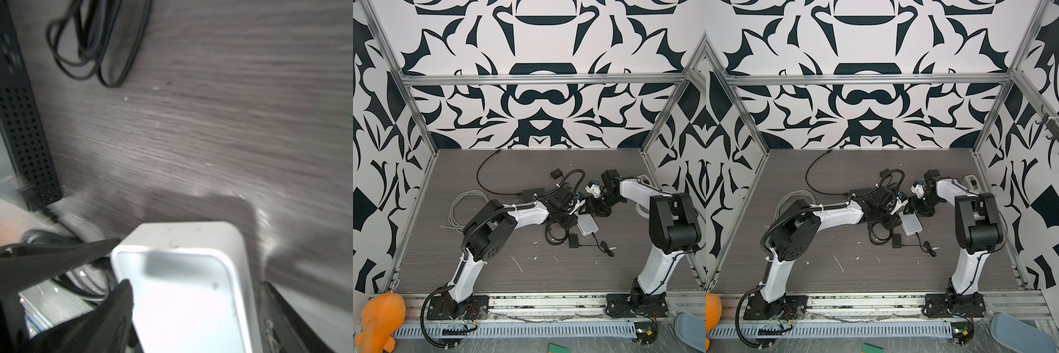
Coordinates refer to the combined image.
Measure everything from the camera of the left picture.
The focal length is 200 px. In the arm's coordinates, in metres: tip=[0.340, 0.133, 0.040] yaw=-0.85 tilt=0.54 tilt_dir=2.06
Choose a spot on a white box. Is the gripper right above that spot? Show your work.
White box: at (187, 293)
Going straight down, the gripper lands at: (193, 291)
Gap right in the picture ≈ -0.003 m
Gap up in the picture ≈ -0.003 m
Picture right, in the arm's axes = (cos(yaw), sin(yaw)) = (cos(-0.85), sin(-0.85)) = (0.660, -0.751)
Picture up, in the arm's axes = (-sin(yaw), cos(yaw)) = (0.751, 0.660)
Move = gap right × picture right + gap up × picture up = -0.003 × (0.660, -0.751) + (-0.003) × (0.751, 0.660) = (-0.004, 0.000) m
Target = tip + move = (0.340, 0.133) + (-0.004, 0.000) = (0.336, 0.133) m
Length of the move = √((-0.004)² + 0.000²) = 0.004 m
Lined up (within 0.02 m)? 0.004 < 0.02, so yes
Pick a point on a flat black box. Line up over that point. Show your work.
Flat black box: at (16, 128)
Going straight down, the gripper lands at: (193, 291)
Gap right in the picture ≈ -0.149 m
Gap up in the picture ≈ 0.063 m
Picture right, in the arm's axes = (cos(yaw), sin(yaw)) = (cos(-0.85), sin(-0.85)) = (0.660, -0.751)
Picture up, in the arm's axes = (-sin(yaw), cos(yaw)) = (0.751, 0.660)
Move = gap right × picture right + gap up × picture up = -0.149 × (0.660, -0.751) + 0.063 × (0.751, 0.660) = (-0.051, 0.153) m
Target = tip + move = (0.340, 0.133) + (-0.051, 0.153) = (0.289, 0.286) m
Length of the move = √((-0.051)² + 0.153²) = 0.161 m
Lined up before moving (within 0.02 m)? 0.161 ≥ 0.02, so no
